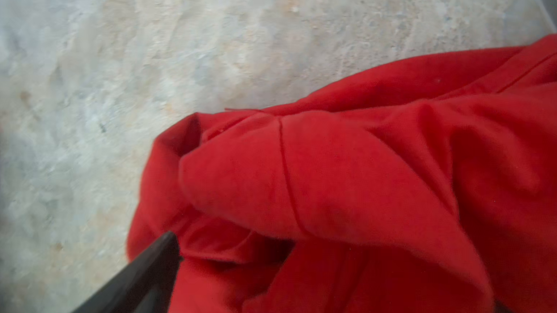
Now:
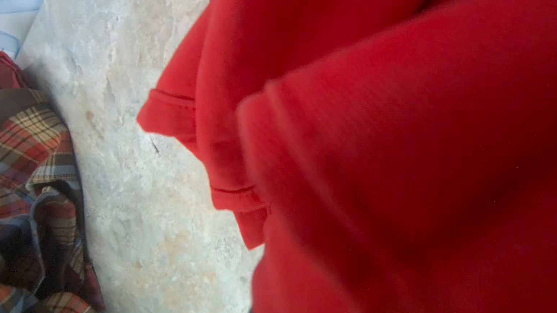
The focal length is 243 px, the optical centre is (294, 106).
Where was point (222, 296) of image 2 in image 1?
hidden
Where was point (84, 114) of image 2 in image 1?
[19, 94]
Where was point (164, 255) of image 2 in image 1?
[94, 230]
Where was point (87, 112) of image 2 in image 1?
[23, 93]
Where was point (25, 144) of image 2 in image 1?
out of view
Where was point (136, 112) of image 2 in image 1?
[86, 95]
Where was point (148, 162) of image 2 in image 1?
[91, 141]
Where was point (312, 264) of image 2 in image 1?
moved
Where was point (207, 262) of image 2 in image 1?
hidden
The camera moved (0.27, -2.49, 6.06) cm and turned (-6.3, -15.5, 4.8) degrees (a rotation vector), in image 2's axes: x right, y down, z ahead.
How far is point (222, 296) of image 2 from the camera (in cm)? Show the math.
Same point in image 1: hidden, so can't triangulate
Depth by eye: about 16.8 cm
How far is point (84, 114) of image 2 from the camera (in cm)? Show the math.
Same point in image 1: (19, 94)
Lens distortion: small
Without the rotation = (19, 94) rotated by (6.3, 15.5, -4.8) degrees = (134, 88)
Shift in x = 134 - 84 = 50 px
Pixels from centre = 134 - 294 = -160 px
Depth = (focal length * move right - pixels from centre * move ahead) / shift = (243 * 0.27 - (-160) * 6.06) / 50 = (65.61 - (-969.6)) / 50 = 1035.21 / 50 = 20.7 cm
